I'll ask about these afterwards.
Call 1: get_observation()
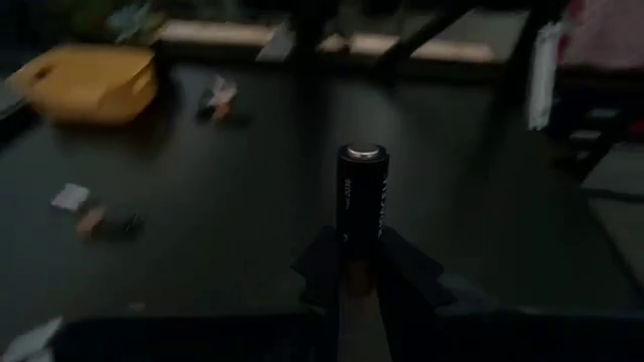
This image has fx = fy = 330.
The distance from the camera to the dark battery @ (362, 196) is 8.7cm.
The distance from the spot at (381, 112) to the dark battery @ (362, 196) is 42.4cm.
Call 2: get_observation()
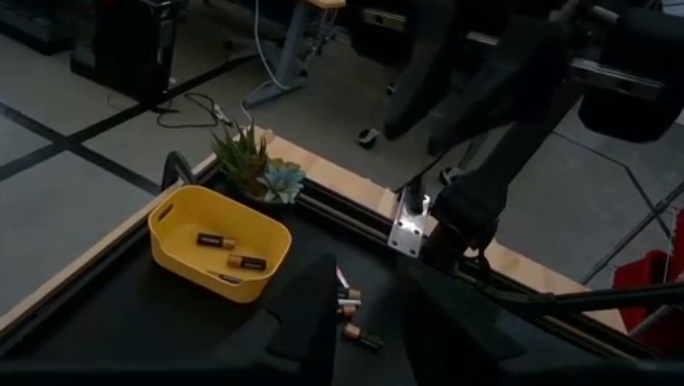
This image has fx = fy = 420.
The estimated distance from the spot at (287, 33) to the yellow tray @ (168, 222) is 243.0cm.
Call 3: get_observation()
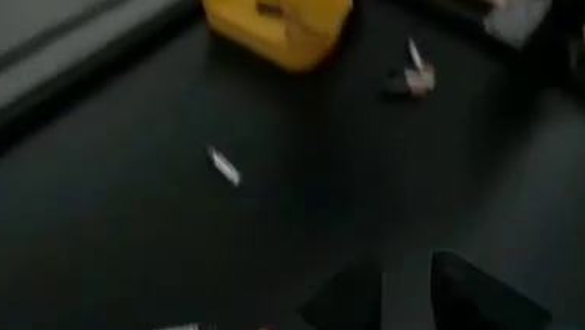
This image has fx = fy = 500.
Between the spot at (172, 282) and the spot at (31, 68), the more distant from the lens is the spot at (31, 68).
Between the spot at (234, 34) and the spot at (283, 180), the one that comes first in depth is the spot at (283, 180).
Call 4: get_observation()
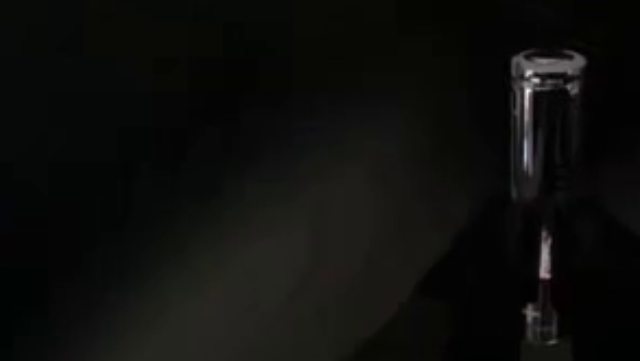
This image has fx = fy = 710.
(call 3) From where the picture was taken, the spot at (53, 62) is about 52.6cm away.
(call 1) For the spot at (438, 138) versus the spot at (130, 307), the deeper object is the spot at (438, 138).
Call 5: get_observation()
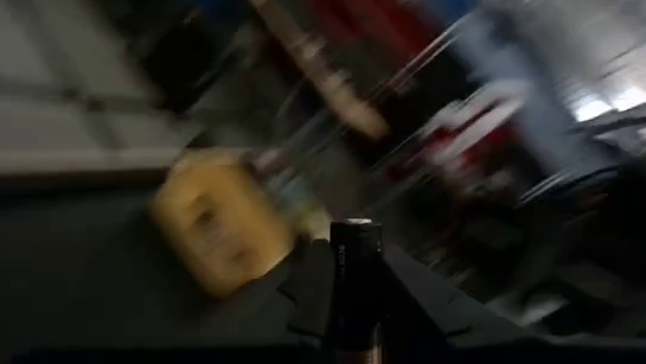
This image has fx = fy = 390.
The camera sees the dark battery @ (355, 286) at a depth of 9.7cm.
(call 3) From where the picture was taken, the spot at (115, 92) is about 52.1cm away.
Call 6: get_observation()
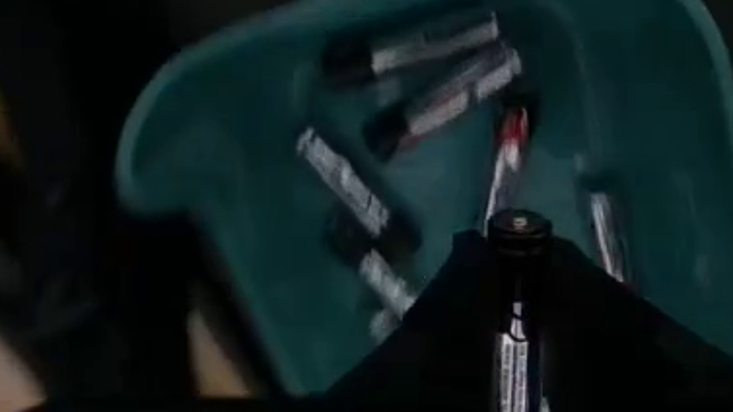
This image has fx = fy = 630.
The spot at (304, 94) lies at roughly 15.5cm from the camera.
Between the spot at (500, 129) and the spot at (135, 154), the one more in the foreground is the spot at (135, 154).
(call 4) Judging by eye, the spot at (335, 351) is 14.3cm from the camera.
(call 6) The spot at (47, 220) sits 12.9cm from the camera.
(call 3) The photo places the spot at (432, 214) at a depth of 45.3cm.
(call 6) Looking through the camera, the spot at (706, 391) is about 5.5cm away.
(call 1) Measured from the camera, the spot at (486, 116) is 49.0cm away.
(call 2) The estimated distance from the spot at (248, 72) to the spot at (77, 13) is 107.5cm.
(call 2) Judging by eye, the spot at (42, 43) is 225.0cm from the camera.
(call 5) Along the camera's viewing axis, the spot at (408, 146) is 337.1cm out.
